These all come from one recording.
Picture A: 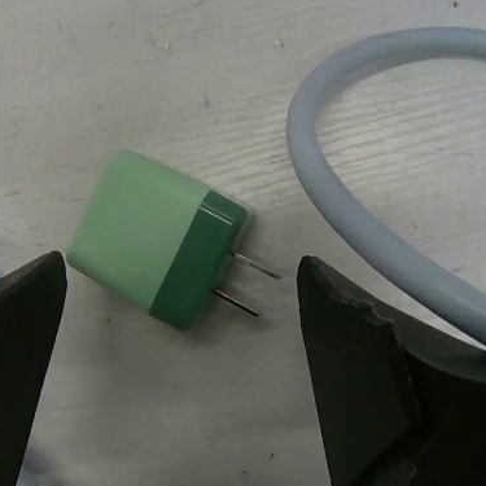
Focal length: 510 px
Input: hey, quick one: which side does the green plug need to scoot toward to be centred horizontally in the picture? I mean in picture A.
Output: Right
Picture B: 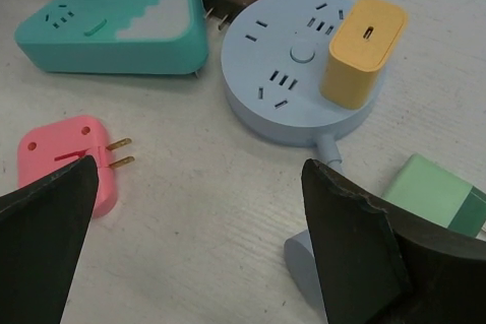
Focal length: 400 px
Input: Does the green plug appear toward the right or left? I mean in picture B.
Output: Right
